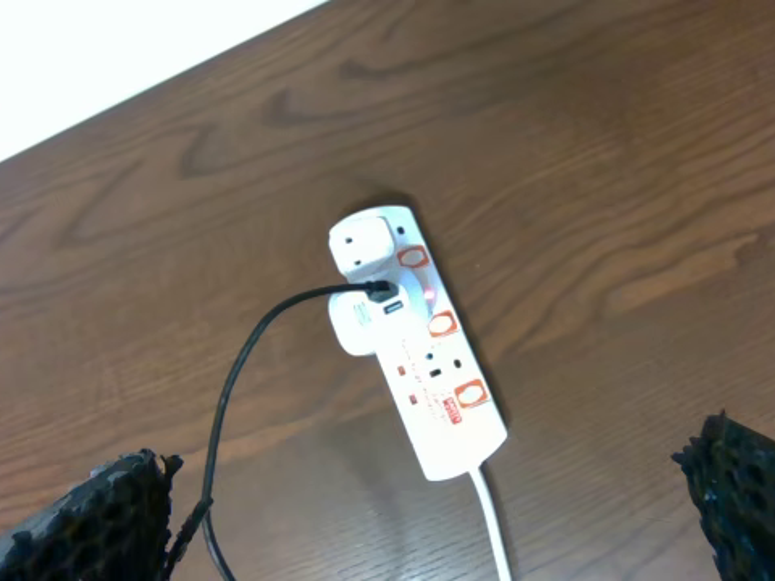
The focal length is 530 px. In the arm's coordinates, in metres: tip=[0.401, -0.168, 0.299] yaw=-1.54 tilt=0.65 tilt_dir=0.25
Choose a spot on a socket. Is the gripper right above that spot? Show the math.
Socket: at (415, 349)
Spot straight below the gripper: (475, 418)
Offset right in the image ≈ -0.044 m
Offset up in the image ≈ 0.048 m
Image right, in the arm's axes = (cos(yaw), sin(yaw)) = (cos(-1.54), sin(-1.54)) = (0.031, -1.000)
Image up, in the arm's axes = (-sin(yaw), cos(yaw)) = (1.000, 0.031)
Move = offset right · image right + offset up · image up = -0.044 · (0.031, -1.000) + 0.048 · (1.000, 0.031) = (0.047, 0.045) m
Target = tip + move = (0.401, -0.168) + (0.047, 0.045) = (0.448, -0.123) m
Distance to move = √(0.047² + 0.045²) = 0.065 m
Lined up (within 0.02 m)? 0.065 ≥ 0.02, so no
